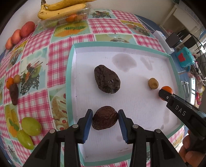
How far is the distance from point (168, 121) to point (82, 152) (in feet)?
0.745

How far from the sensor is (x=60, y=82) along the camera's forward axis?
5.56 inches

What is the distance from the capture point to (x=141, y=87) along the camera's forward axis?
161 mm

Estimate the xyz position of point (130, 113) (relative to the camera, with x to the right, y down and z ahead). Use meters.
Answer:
(0.051, 0.045, 0.145)

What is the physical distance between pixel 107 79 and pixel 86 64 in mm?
66

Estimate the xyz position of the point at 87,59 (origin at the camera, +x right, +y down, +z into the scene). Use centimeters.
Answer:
(-3.6, -6.5, 15.6)

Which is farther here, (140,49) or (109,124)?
(140,49)

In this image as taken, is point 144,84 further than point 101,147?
Yes

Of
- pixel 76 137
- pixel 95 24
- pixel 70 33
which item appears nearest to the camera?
pixel 76 137

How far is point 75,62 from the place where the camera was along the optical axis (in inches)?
5.91

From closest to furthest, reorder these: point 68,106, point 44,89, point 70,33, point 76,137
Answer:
point 76,137, point 68,106, point 44,89, point 70,33

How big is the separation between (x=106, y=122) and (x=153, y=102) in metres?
0.123

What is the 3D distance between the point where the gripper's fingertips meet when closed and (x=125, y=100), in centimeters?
4.8

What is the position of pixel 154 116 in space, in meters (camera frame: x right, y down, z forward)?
(0.117, 0.060, 0.152)

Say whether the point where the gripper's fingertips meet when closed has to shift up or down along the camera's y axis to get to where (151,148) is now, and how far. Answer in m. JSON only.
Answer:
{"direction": "down", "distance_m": 0.025}

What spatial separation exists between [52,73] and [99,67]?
10.6 centimetres

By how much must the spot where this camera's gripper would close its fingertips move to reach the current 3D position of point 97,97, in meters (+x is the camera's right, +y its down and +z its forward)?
(-0.013, -0.021, 0.012)

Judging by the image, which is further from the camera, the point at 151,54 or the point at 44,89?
the point at 151,54

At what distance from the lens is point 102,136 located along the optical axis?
12.9cm

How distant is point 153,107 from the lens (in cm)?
15.6

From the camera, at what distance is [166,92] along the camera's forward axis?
0.127 metres

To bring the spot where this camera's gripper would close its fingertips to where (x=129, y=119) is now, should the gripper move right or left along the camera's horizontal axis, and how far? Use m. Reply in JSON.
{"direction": "right", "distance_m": 0.031}

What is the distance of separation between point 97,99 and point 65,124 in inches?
3.12

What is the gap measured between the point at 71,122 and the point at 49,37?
243 millimetres

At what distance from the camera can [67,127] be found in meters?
0.126

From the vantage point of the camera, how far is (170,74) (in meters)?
0.191

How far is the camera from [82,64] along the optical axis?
152 mm
